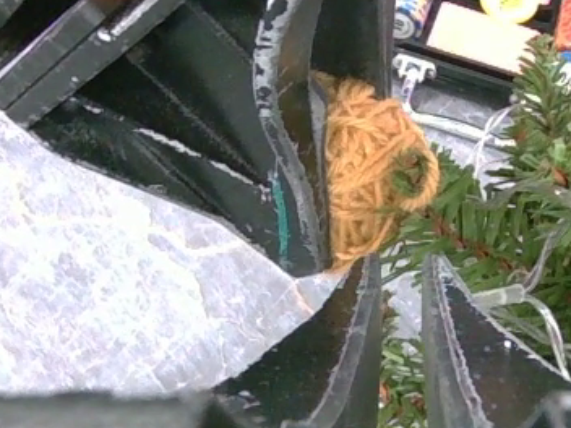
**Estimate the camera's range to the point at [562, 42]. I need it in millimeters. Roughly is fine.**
529

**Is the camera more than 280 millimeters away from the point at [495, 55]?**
yep

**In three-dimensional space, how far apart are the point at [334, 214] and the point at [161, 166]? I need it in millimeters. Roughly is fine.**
42

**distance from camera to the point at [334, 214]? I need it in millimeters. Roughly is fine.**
174

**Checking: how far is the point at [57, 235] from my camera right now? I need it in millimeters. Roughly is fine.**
493

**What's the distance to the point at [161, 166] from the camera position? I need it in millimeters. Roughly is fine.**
163

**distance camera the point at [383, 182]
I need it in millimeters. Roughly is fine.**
174

